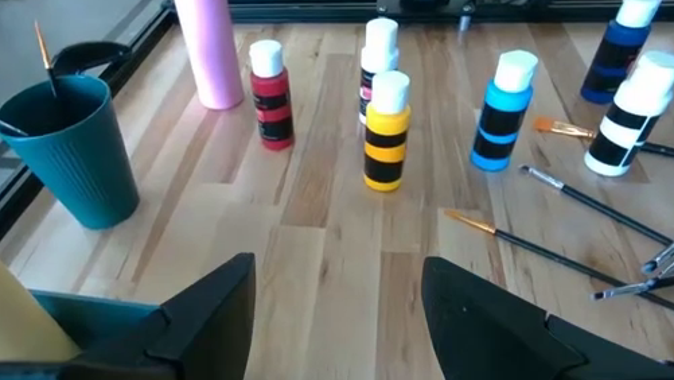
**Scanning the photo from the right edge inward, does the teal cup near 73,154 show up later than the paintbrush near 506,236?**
yes

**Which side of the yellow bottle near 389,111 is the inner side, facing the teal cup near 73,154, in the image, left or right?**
left

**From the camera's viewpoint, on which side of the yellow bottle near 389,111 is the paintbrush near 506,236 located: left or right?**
right

